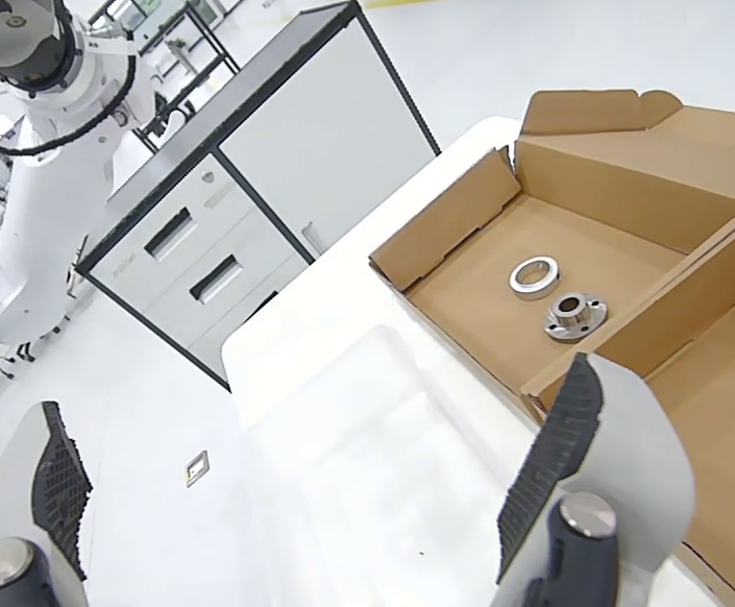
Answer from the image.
Of point [728, 347] and point [167, 580], the one sitting further away is point [167, 580].
The picture puts the dark cabinet at [266, 153] at a depth of 1.005 metres.
Along the camera's viewing axis, point [604, 266] is 0.521 metres out.
